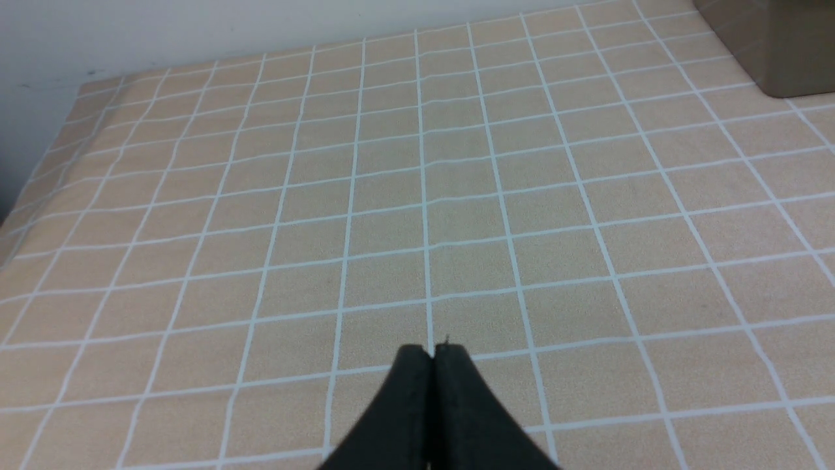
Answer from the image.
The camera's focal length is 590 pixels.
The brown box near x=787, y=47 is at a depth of 34.9 cm.
